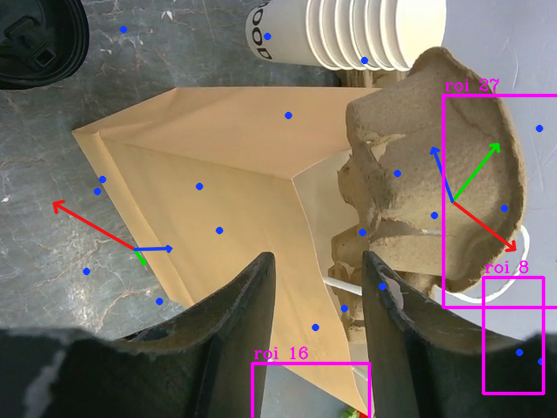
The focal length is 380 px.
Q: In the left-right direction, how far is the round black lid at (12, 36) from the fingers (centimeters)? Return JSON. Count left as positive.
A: {"left_cm": 20.3}
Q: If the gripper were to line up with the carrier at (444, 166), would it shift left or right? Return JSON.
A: {"value": "right"}
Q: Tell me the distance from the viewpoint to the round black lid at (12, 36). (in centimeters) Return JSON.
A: {"value_cm": 24.8}
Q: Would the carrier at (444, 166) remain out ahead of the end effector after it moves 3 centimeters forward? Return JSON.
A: {"value": false}
